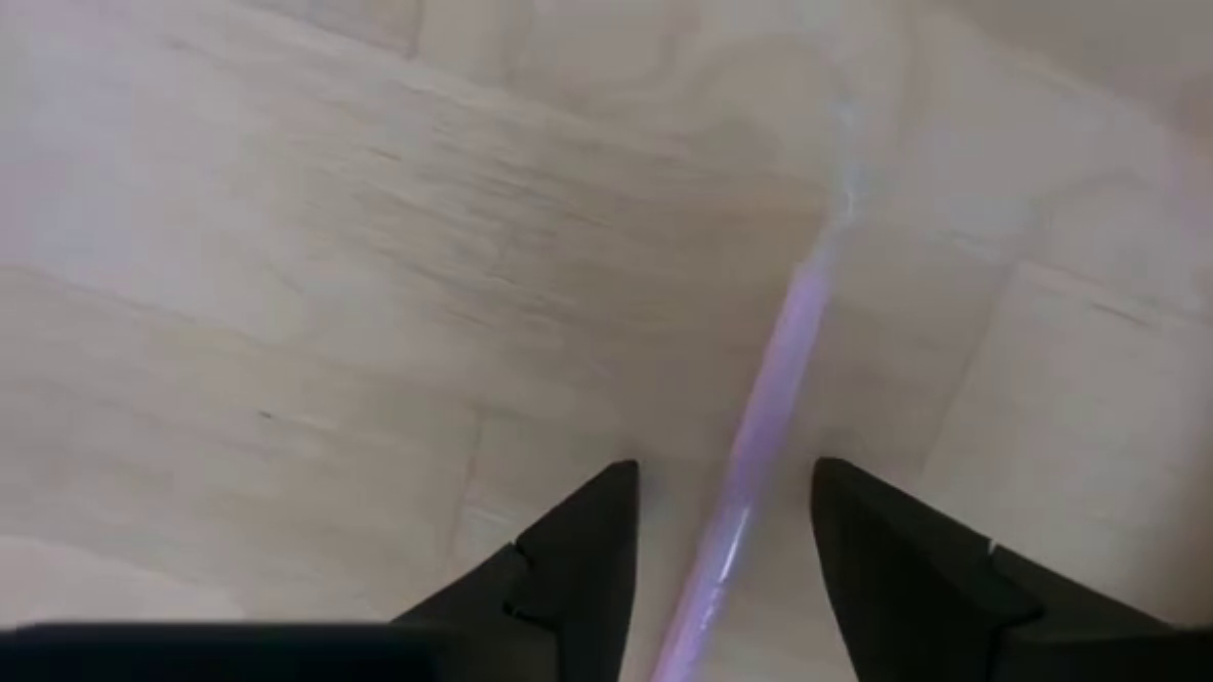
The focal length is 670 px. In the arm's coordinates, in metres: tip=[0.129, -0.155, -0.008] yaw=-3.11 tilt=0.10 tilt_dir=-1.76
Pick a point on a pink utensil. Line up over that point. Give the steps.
Pink utensil: pixel (771, 420)
Going straight down, the gripper lands at: (721, 481)
Error right in the picture ≈ 0.007 m
Error up in the picture ≈ 0.011 m
Picture right, in the arm's axes = (cos(yaw), sin(yaw)) = (cos(-3.11), sin(-3.11)) = (-1.000, -0.032)
Picture up, in the arm's axes = (-sin(yaw), cos(yaw)) = (0.032, -1.000)
Move = error right · picture right + error up · picture up = 0.007 · (-1.000, -0.032) + 0.011 · (0.032, -1.000) = (-0.007, -0.011) m
Goal = tip + move = (0.129, -0.155) + (-0.007, -0.011) = (0.122, -0.166) m
Length of the move = √((-0.007)² + (-0.011)²) = 0.013 m
Already lined up (within 0.02 m)? 0.013 < 0.02, so yes
